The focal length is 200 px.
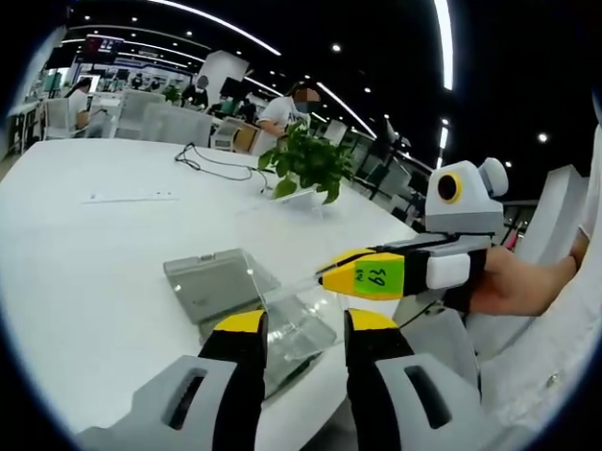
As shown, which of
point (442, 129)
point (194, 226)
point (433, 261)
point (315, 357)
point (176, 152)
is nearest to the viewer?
point (433, 261)

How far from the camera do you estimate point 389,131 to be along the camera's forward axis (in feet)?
5.719

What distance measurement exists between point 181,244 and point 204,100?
3.985 m

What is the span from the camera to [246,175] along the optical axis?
877mm

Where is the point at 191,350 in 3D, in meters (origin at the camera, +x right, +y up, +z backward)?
(-0.137, -0.157, -0.190)

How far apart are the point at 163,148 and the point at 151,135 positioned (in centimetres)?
18.0

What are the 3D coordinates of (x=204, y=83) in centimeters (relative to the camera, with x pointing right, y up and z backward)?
(-184.6, 270.7, -282.6)

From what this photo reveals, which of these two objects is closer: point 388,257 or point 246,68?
point 388,257

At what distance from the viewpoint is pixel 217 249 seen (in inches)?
15.01

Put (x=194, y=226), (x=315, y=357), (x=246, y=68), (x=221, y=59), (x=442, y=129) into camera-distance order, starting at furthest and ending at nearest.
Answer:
(x=246, y=68), (x=221, y=59), (x=442, y=129), (x=194, y=226), (x=315, y=357)

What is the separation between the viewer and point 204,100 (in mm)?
3047

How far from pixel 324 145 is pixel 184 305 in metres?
0.632

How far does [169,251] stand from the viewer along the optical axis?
309 mm

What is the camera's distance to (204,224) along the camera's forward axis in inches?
17.05

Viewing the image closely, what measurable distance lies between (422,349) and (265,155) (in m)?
0.696

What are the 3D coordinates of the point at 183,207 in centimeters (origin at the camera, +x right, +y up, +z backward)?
(-29.4, 4.3, -44.6)

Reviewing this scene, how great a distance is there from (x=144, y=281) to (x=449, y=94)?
4139 mm

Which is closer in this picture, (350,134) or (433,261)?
(433,261)

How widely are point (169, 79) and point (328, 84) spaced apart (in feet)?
15.141

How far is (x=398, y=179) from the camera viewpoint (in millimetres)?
4960

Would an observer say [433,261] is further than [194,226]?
No

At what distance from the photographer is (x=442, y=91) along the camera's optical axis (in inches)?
89.73

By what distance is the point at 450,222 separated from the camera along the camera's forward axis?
142 mm
